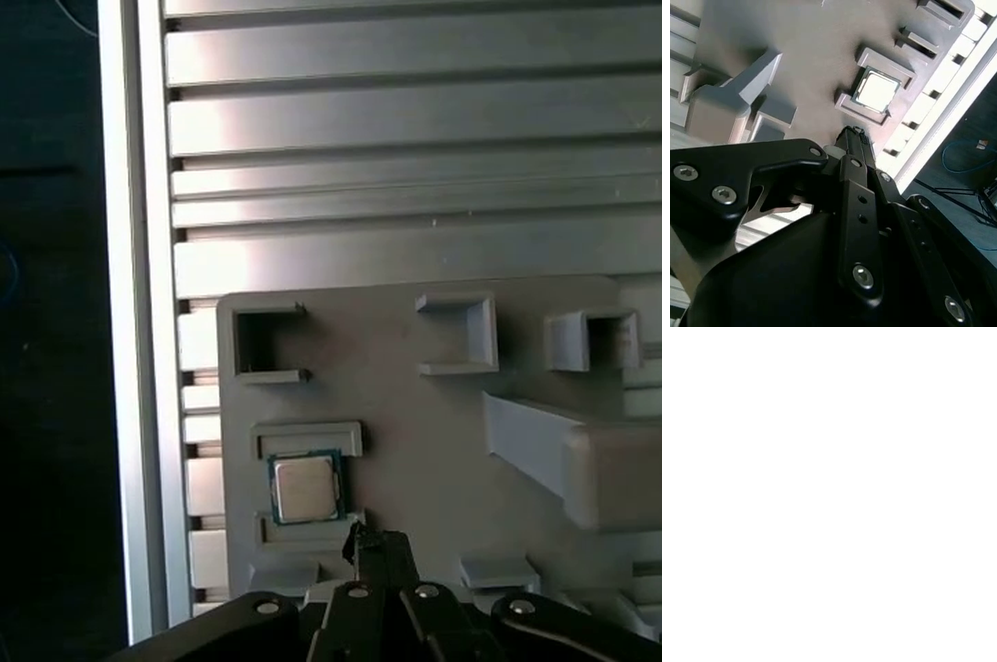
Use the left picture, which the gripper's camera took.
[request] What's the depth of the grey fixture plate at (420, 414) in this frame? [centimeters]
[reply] 29.1 cm
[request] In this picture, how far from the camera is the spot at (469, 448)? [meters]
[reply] 0.290 m
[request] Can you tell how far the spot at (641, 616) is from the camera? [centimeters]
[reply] 26.1 cm
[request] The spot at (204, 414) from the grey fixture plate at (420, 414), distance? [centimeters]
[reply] 11.8 cm
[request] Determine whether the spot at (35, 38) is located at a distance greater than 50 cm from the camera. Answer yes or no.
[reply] yes
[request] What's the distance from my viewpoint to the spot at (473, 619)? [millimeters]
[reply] 107 mm
